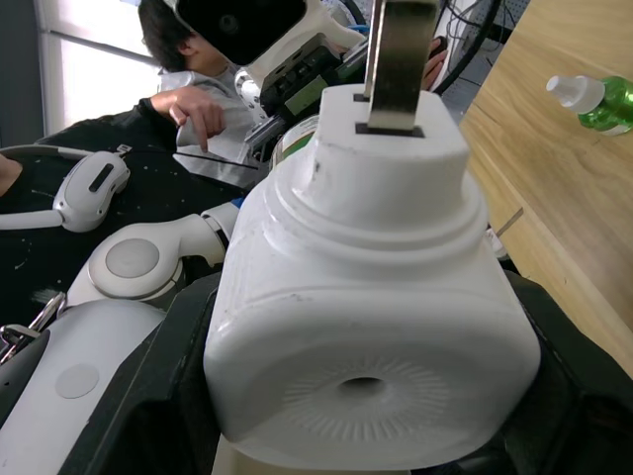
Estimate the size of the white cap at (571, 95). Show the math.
Physical size ~ 4.0 cm
Endpoints: (555, 95), (603, 95)
Size in the image = 603 - 555 = 48 px
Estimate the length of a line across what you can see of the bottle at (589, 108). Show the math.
Physical size ~ 4.3 cm
Endpoints: (589, 77), (589, 128)
Size in the image = 128 - 77 = 51 px
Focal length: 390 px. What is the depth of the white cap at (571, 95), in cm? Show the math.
Distance = focal length * physical size / size in the image = 390 * 4.0 / 48 = 32.5 cm
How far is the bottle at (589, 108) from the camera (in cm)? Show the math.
Distance = focal length * physical size / size in the image = 390 * 4.3 / 51 = 32.9 cm
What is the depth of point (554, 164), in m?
0.414
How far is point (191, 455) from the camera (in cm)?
6.3
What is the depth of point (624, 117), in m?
0.330
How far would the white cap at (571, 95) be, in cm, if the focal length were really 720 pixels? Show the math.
Distance = focal length * physical size / size in the image = 720 * 4.0 / 48 = 60.0 cm
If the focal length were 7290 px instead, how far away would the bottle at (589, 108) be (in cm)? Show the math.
Distance = focal length * physical size / size in the image = 7290 * 4.3 / 51 = 614.6 cm
